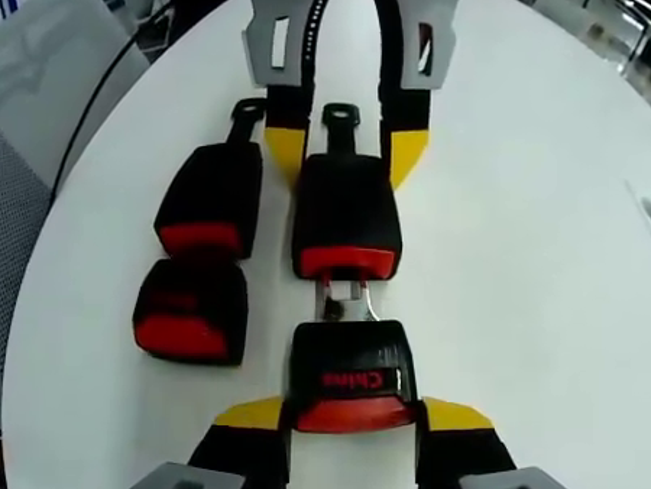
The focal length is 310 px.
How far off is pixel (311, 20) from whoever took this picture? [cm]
12 centimeters from the camera.
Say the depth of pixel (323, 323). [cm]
The camera is 13 centimeters from pixel (323, 323).
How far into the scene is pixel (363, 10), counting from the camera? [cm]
Estimated at 42 centimeters.
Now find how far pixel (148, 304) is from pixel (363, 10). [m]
roughly 0.55 meters
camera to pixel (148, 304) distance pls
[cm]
Its depth is about 12 centimeters.
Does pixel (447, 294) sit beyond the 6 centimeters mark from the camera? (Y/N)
Y
